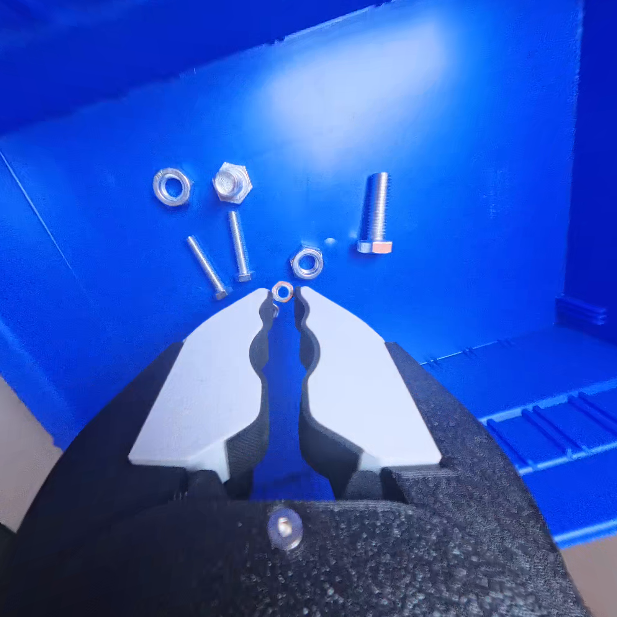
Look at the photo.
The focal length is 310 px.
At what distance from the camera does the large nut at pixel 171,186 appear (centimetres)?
14
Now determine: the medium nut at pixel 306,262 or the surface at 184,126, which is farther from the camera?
medium nut at pixel 306,262
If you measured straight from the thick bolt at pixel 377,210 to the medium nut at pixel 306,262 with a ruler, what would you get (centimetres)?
4
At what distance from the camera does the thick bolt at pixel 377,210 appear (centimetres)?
15
